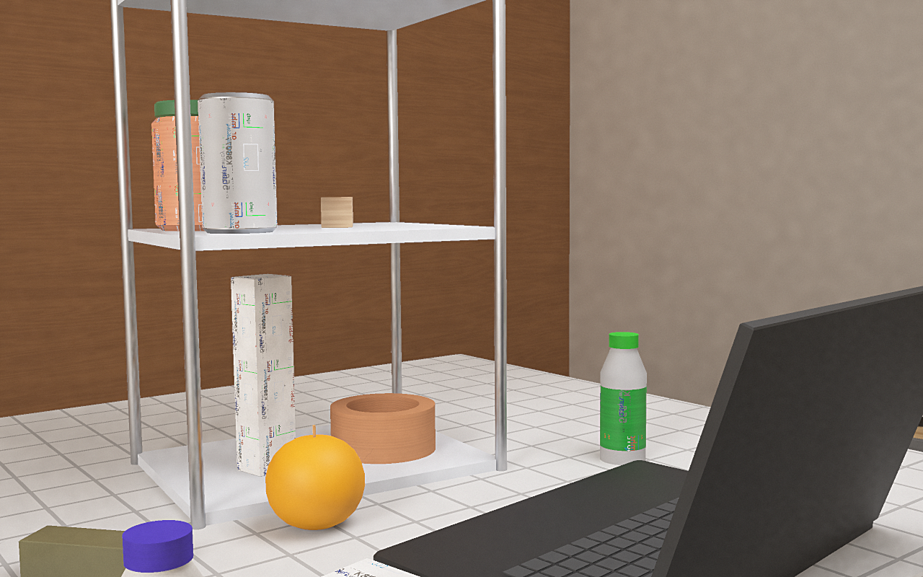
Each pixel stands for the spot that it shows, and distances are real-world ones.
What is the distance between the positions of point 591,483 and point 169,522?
50.5 centimetres

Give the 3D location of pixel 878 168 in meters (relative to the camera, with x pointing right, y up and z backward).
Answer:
(1.706, 0.491, -3.883)

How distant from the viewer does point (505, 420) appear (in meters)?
0.947

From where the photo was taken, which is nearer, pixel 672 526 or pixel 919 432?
pixel 672 526

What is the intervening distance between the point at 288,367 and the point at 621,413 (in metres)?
0.336

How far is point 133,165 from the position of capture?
10.923 feet

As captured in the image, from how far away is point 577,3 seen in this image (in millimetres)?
4899

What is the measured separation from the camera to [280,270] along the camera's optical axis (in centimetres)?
378.8

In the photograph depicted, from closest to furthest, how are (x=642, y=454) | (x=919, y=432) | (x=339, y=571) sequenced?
1. (x=339, y=571)
2. (x=642, y=454)
3. (x=919, y=432)

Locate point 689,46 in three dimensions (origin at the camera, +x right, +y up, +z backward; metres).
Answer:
(1.069, 1.136, -4.460)

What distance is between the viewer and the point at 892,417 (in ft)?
2.280

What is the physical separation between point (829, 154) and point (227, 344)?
102.61 inches

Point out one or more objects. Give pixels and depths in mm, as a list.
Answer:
- block (71, 552): 682 mm
- bottle (623, 402): 960 mm

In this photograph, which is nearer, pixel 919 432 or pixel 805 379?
pixel 805 379

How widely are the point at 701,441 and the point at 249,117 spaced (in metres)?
0.505

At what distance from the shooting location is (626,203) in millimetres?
4781

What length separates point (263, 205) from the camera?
0.839 meters

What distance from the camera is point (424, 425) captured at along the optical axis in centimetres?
95.9
